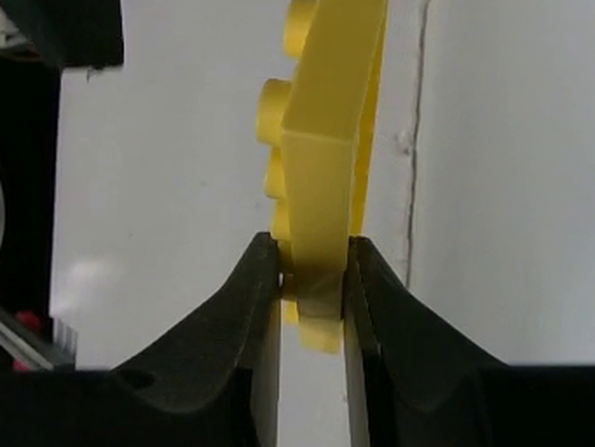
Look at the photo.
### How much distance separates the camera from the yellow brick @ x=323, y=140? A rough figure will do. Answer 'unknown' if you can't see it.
85 millimeters.

